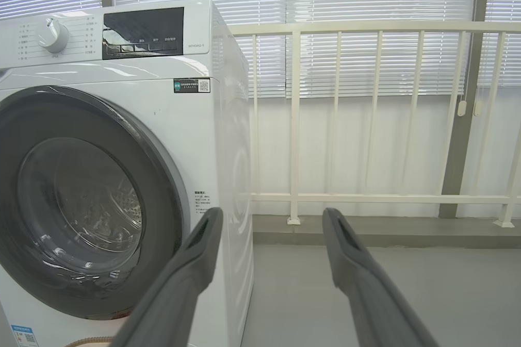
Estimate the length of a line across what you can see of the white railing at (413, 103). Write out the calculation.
True span ≈ 83.2 cm
Endpoints: (413, 21), (413, 202)
Span in the image = 202 - 21 = 181 px
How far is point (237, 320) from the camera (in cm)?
63.3
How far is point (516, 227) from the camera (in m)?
1.17
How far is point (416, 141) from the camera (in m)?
1.27
